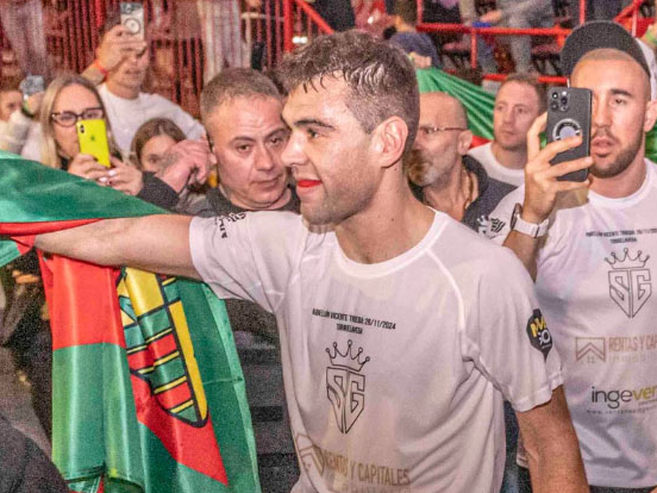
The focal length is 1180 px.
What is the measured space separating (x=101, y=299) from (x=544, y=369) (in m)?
1.25

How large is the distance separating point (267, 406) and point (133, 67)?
11.1 ft

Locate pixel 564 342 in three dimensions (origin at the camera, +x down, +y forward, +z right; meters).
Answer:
(0.28, 3.58, 0.69)

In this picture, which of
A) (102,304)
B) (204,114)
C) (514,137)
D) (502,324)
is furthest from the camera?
(514,137)

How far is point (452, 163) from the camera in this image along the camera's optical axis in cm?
467

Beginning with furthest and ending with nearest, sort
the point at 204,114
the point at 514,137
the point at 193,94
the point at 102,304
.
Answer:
1. the point at 193,94
2. the point at 514,137
3. the point at 204,114
4. the point at 102,304

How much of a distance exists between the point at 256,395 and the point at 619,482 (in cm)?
110

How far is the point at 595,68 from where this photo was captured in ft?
12.4

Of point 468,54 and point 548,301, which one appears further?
point 468,54

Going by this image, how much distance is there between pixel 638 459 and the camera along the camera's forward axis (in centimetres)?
356

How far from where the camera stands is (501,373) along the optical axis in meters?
2.66

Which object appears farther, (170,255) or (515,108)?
(515,108)

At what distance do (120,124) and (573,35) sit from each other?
3.01m

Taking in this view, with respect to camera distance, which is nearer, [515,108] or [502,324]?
[502,324]

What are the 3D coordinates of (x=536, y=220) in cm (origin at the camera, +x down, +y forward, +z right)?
(-6, 313, 53)

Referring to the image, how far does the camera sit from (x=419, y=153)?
463cm

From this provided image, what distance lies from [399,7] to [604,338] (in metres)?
8.75

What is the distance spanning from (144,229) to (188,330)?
403mm

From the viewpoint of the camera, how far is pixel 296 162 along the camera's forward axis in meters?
2.80

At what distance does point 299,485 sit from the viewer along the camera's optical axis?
3.00m

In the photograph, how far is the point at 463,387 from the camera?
2.71 m

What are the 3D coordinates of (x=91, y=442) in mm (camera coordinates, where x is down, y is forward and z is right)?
(543, 3214, -655)

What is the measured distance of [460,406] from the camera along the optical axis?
2.72 m
